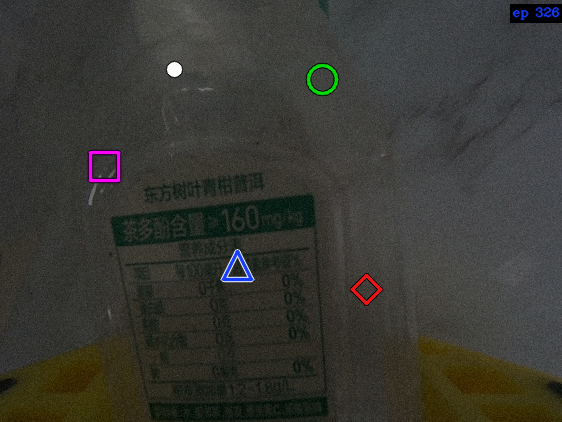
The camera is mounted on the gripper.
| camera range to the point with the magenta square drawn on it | 11.0 centimeters. |
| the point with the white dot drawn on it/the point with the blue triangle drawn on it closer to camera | The point with the blue triangle drawn on it. |
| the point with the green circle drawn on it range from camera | 9.9 centimeters. |
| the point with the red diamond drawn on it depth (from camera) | 9.8 centimeters. |
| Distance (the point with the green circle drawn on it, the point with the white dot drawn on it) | 4.5 centimeters. |
